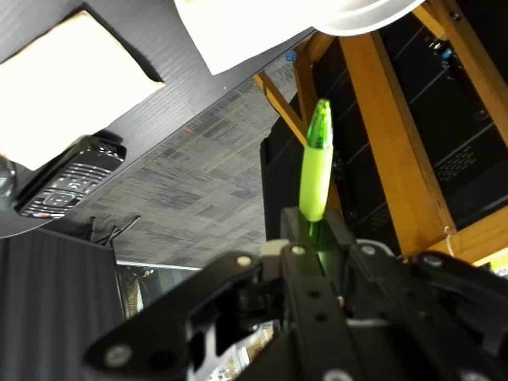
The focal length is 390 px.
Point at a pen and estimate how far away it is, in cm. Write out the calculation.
Position in the image: (316, 164)
Endpoints: (302, 159), (331, 162)
Size in the image = √((331 − 302)² + (162 − 159)²) = 29 px
Real size ≈ 1.1 cm
Distance from the camera = focal length × real size ÷ size in the image = 390 × 1.1 ÷ 29 = 14.8 cm
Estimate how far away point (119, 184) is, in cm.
206.1
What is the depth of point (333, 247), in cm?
14.4
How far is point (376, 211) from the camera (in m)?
0.952
